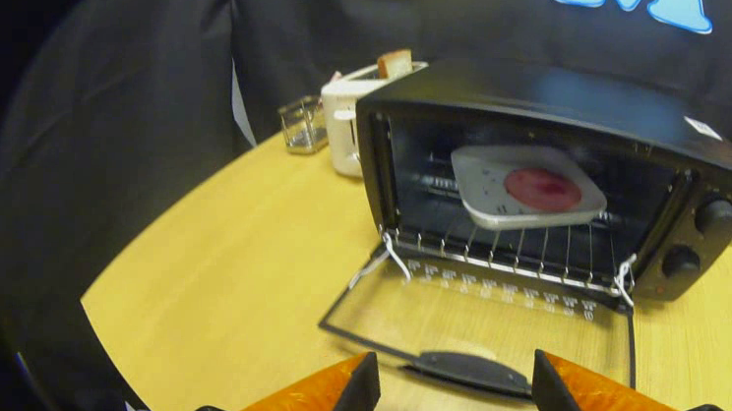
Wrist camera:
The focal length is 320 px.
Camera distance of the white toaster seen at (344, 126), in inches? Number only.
15.9

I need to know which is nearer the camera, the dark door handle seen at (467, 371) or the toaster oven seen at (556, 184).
dark door handle

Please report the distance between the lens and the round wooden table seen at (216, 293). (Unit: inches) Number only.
12.4

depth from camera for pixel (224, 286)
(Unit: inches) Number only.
12.7

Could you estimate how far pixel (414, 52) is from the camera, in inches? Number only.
23.8

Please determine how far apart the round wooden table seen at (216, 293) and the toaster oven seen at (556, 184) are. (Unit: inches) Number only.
15.3

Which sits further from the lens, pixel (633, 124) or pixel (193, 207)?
pixel (193, 207)

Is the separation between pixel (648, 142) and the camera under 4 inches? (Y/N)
N

